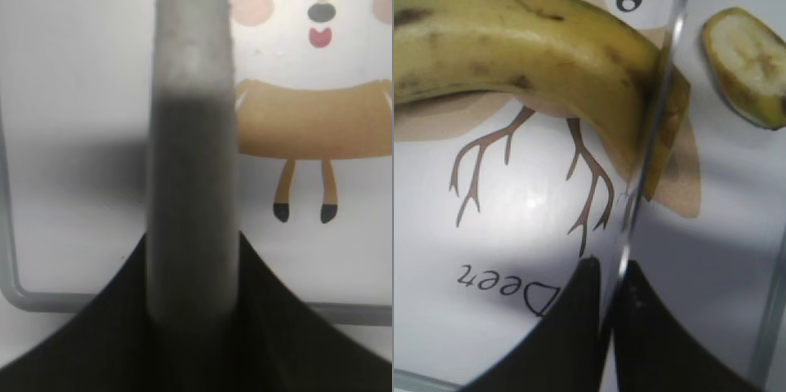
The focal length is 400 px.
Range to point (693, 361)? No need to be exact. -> 70 millimetres
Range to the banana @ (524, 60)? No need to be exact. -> 131 millimetres
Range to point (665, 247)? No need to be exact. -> 172 millimetres
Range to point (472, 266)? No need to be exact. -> 174 millimetres
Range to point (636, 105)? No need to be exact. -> 137 millimetres
